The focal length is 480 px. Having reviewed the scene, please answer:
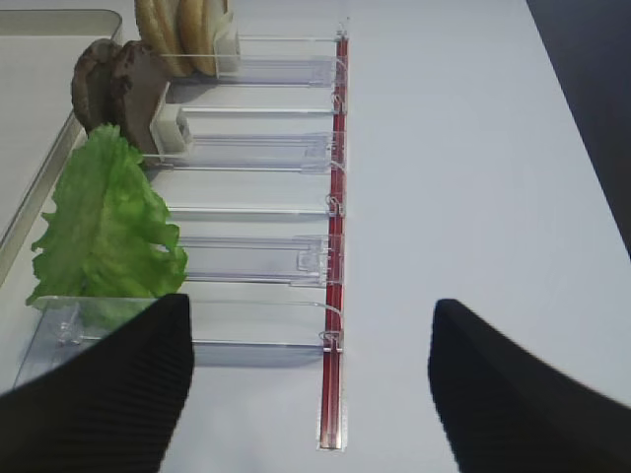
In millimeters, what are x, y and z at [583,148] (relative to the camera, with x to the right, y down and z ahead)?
(220, -61, 403)

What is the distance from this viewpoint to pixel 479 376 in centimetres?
9.3

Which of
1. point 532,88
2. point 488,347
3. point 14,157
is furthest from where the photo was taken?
point 532,88

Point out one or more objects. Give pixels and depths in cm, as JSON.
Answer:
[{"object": "red strip", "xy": [333, 324], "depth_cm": 31.2}, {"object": "lettuce", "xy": [104, 227], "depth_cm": 28.4}]

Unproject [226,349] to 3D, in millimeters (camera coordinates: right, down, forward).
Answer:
(-58, 80, 304)

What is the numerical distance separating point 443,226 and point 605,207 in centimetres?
12.5

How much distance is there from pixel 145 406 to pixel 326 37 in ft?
1.552

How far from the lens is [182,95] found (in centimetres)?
45.4

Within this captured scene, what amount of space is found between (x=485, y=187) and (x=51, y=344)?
0.326 meters

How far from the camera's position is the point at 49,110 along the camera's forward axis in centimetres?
44.0

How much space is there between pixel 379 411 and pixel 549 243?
0.174m

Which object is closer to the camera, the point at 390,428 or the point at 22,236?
the point at 390,428

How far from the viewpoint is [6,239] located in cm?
34.9

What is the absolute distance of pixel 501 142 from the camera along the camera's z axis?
40.9cm

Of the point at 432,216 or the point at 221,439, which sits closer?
the point at 221,439

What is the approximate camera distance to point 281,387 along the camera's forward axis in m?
0.289

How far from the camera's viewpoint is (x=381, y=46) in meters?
0.494

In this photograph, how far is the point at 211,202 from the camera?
0.376 meters
